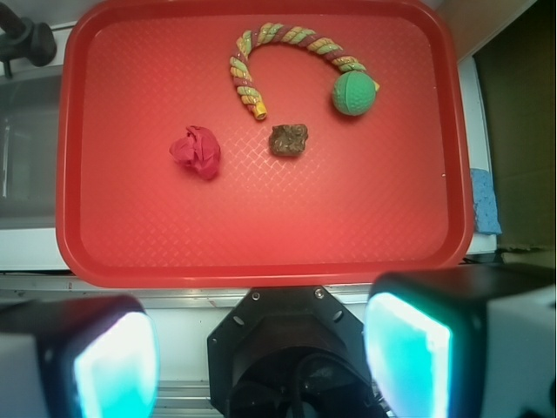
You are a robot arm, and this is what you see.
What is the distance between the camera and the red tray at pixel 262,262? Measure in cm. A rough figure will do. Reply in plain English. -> The red tray at pixel 262,262 appears at a camera distance of 28 centimetres.
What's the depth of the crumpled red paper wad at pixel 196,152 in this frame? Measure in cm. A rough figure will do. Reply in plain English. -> The camera sees the crumpled red paper wad at pixel 196,152 at a depth of 26 centimetres.
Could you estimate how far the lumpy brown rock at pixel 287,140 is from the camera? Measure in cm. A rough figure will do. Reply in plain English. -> Seen from the camera, the lumpy brown rock at pixel 287,140 lies at a depth of 27 centimetres.
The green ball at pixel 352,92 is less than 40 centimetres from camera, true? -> yes
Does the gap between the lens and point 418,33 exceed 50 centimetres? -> no
